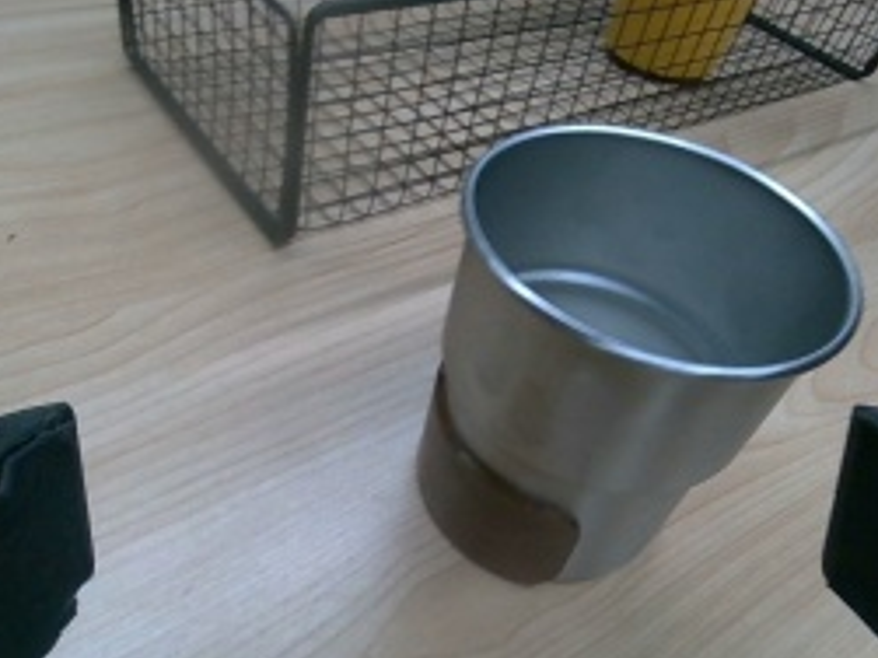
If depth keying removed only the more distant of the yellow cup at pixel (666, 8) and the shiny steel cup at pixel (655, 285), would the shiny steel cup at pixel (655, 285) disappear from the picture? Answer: No
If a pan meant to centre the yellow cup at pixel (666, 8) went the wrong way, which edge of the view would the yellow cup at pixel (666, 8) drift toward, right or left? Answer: Right
